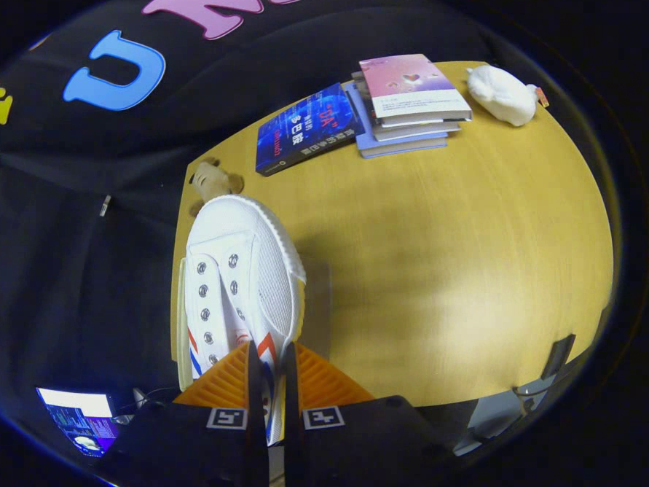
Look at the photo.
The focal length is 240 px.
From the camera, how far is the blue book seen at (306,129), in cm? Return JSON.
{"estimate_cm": 44.7}
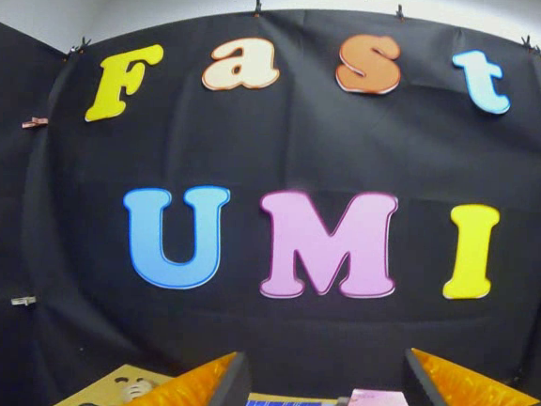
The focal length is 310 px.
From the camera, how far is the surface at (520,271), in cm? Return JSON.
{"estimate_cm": 67.9}
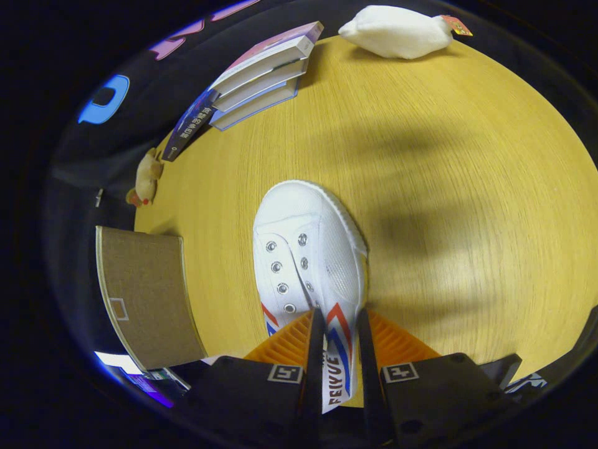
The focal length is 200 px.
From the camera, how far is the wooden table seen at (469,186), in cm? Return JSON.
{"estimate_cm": 11.7}
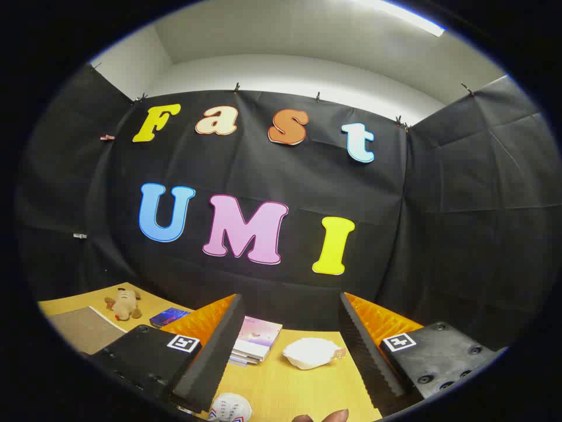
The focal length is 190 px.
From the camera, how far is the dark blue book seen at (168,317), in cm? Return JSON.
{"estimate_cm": 53.3}
